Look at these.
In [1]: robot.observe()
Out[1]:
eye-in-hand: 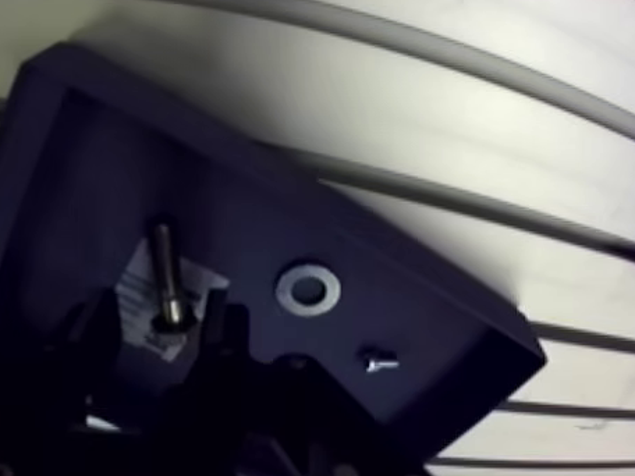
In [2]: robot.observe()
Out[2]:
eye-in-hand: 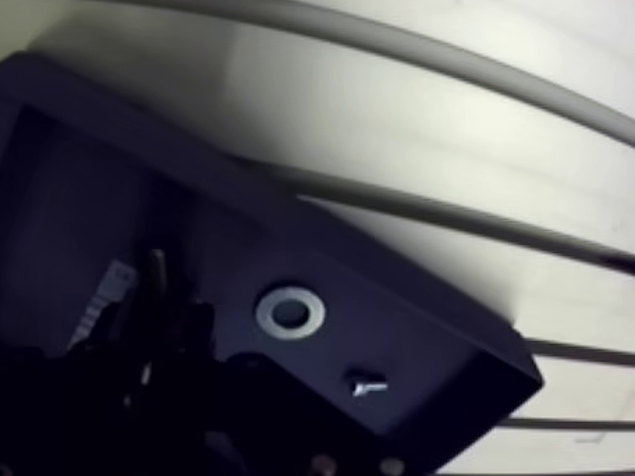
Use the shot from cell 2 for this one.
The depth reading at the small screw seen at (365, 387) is 200 mm.
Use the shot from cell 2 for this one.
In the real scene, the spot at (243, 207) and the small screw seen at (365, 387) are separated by 100 mm, point to point.
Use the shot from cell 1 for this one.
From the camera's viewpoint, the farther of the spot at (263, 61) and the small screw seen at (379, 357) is the small screw seen at (379, 357).
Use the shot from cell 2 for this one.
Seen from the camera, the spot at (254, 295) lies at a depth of 180 mm.
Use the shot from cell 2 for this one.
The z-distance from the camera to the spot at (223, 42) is 141 mm.
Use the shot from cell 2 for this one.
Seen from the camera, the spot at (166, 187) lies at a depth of 156 mm.
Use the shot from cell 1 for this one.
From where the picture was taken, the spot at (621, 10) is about 155 mm away.
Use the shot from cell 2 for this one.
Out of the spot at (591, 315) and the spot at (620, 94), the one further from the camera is the spot at (591, 315).
